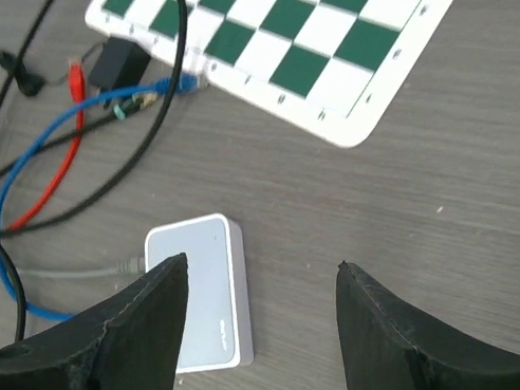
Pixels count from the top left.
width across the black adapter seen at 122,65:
4 cm
